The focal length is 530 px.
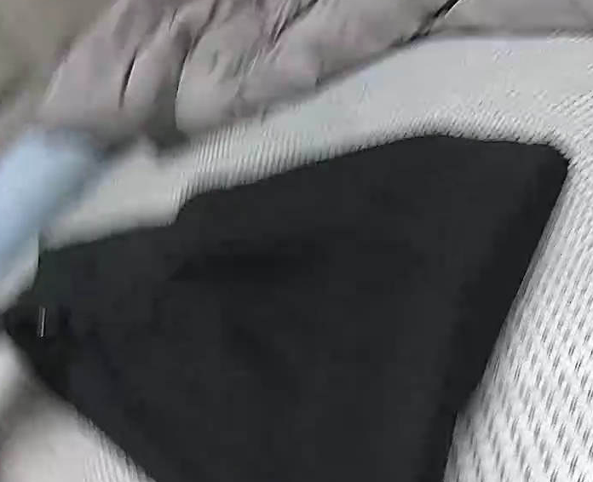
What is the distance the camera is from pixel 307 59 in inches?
30.05

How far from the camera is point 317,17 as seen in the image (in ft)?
2.536

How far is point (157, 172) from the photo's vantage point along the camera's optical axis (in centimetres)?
81.4

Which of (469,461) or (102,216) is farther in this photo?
(102,216)

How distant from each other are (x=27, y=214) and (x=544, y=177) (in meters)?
0.965

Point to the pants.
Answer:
(308, 319)

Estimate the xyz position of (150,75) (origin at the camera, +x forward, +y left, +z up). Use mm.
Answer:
(965, 285, 332)

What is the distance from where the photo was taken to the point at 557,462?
0.167 metres

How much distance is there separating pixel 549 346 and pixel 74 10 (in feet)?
5.585

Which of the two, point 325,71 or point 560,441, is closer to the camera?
point 560,441

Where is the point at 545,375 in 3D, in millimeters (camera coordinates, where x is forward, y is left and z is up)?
(202, -107, -55)

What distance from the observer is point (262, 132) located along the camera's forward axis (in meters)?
0.687

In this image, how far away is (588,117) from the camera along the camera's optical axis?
357mm

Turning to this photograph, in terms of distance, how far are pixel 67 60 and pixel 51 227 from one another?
0.402 meters

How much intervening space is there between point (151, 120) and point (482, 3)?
608 millimetres

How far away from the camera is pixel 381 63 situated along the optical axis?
69.9cm

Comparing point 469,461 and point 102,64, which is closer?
point 469,461

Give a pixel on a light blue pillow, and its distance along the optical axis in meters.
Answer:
(18, 207), 0.954 meters

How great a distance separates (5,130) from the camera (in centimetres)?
132.3
